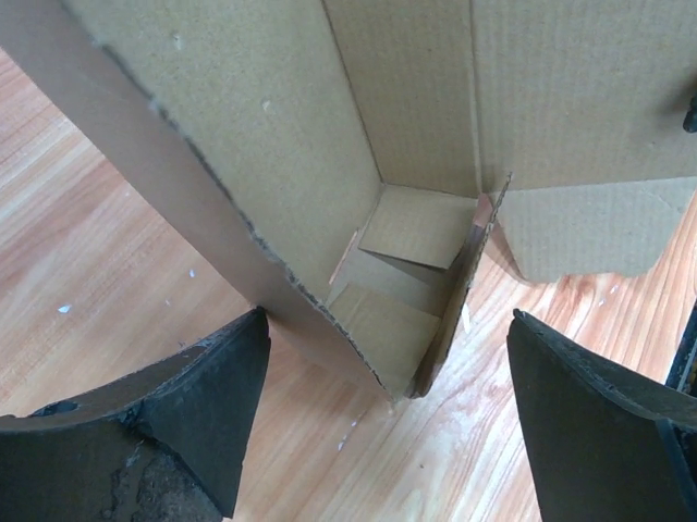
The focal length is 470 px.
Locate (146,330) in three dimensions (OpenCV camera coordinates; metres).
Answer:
(-0.079, 0.027, 0.193)

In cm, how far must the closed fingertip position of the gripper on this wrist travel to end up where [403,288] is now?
5.9

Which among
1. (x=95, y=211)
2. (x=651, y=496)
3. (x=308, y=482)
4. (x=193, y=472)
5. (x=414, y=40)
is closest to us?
(x=651, y=496)

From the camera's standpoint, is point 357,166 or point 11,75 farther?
point 11,75

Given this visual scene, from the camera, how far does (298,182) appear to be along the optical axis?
16.5 centimetres

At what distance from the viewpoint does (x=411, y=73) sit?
0.168 m

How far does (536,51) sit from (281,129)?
0.285ft

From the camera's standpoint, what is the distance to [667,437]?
6.0cm

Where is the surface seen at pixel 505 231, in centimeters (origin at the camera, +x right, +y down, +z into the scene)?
(7.4, -1.4, 21.4)

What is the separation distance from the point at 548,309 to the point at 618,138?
0.086 m

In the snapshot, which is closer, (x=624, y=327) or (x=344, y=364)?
(x=344, y=364)

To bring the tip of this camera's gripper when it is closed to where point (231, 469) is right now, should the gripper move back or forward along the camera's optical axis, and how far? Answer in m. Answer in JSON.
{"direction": "back", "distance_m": 0.033}

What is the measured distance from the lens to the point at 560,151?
0.182m

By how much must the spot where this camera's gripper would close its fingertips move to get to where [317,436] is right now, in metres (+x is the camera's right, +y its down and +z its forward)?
(-0.025, 0.051, 0.039)

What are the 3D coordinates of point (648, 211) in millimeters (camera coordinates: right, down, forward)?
(135, -22, 198)

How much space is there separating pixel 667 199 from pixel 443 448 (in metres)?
0.144

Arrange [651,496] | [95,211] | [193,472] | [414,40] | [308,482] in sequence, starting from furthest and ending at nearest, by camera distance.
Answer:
1. [95,211]
2. [308,482]
3. [414,40]
4. [193,472]
5. [651,496]

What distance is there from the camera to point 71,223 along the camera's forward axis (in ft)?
0.666

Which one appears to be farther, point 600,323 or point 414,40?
point 600,323

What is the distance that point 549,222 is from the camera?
0.687ft

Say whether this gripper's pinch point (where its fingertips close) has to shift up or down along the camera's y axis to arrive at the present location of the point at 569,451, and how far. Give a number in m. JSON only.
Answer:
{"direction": "down", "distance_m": 0.022}

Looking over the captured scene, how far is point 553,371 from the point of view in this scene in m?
0.103

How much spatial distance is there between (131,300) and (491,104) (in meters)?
0.160

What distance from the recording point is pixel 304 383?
194 mm

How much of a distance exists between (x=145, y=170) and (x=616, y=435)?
0.335ft

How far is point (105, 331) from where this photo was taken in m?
0.191

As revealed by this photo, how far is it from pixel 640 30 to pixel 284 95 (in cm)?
11.2
